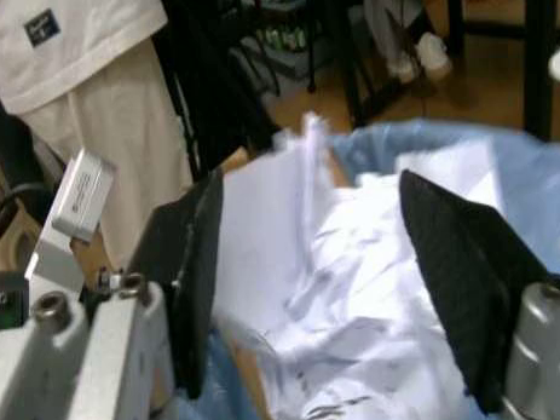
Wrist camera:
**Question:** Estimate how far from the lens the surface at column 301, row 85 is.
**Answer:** 2.51 metres

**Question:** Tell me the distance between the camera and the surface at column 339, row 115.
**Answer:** 2.06 metres

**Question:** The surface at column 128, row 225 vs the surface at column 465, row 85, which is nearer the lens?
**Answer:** The surface at column 128, row 225

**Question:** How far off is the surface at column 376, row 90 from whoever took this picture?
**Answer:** 2.00 metres

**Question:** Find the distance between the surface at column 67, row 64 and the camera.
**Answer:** 0.61 metres

